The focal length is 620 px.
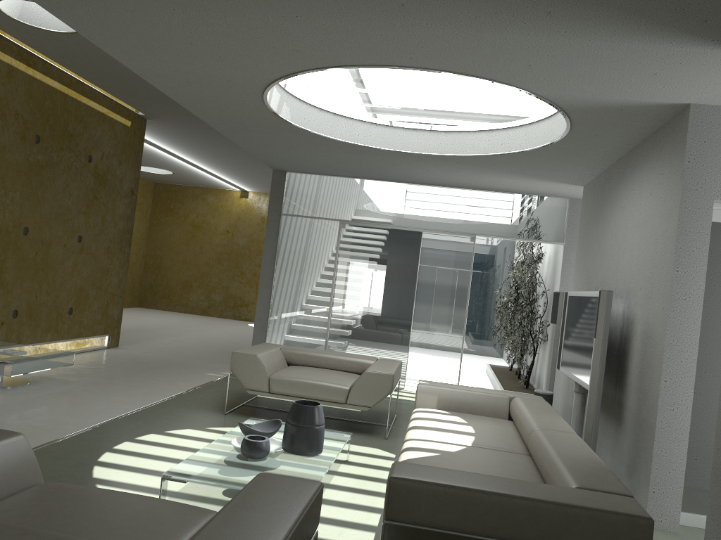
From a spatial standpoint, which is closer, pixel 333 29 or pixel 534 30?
pixel 534 30

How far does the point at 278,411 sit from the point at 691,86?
432 cm

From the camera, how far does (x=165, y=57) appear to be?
428 cm

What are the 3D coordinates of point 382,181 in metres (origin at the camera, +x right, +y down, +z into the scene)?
(0.29, -1.18, 8.25)

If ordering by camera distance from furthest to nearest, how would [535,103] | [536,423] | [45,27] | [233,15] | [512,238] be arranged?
1. [512,238]
2. [45,27]
3. [535,103]
4. [536,423]
5. [233,15]

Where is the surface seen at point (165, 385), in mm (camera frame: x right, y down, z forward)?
(-2053, 1221, 6584)

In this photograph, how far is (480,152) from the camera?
20.0ft

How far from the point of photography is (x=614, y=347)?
16.7 feet

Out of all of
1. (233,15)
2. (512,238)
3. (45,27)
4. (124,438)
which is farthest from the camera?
(512,238)

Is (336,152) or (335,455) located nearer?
(335,455)

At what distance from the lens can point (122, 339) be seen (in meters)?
9.79

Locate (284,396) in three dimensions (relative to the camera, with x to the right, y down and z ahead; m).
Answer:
(-0.67, 1.12, 5.52)

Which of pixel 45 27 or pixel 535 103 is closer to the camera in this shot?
pixel 535 103

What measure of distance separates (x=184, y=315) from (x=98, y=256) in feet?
24.6

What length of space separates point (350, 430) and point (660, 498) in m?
2.56

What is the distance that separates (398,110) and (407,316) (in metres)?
3.07

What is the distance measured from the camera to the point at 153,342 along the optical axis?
9.81m

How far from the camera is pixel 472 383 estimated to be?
30.9ft

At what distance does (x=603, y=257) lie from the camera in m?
5.80

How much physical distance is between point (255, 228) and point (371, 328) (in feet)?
27.6

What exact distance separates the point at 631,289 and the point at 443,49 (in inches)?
96.7

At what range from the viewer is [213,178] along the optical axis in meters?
14.4

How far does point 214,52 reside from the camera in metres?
4.07
